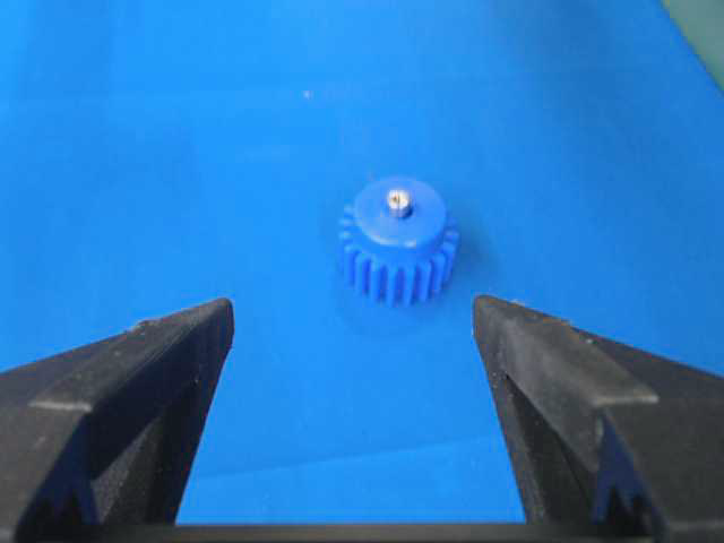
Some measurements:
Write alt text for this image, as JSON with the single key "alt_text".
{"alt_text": "A blue gear with a small metal shaft sits on a blue surface, with two dark gripper fingers in the foreground."}
What is the Euclidean distance between the tiny silvery-grey metal shaft at <397, 203> and the spot at <519, 318>?
About 25.0 centimetres
Compared with the spot at <519, 318>, is the spot at <151, 299> farther from the camera? (yes/no)
Yes
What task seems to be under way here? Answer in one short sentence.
The gripper seems to be either placing a blue gear on a metal shaft or getting ready to pick it up.
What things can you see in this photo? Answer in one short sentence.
A blue toothed gear with a metal shaft in its middle, a blue surface with a strip of green at the corner, and two dark gripper fingers.
